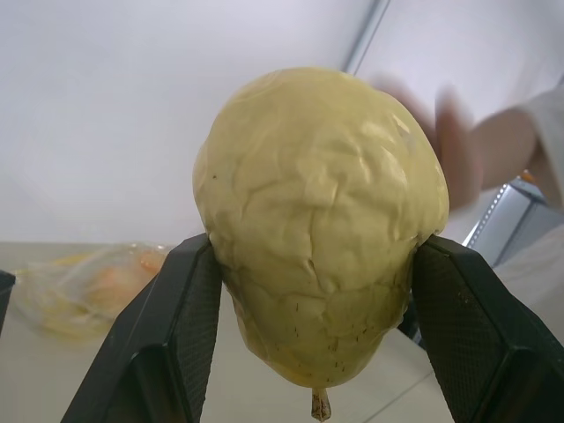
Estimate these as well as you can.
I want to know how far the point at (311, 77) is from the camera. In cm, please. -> 8.3 cm
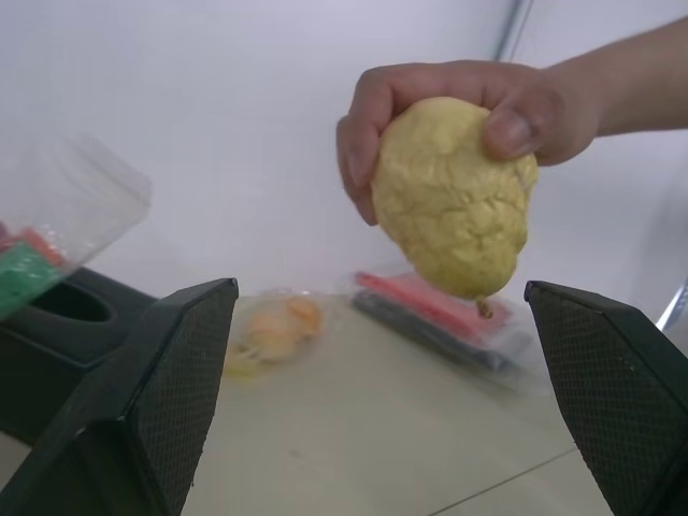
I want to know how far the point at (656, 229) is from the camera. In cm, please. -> 81.5 cm
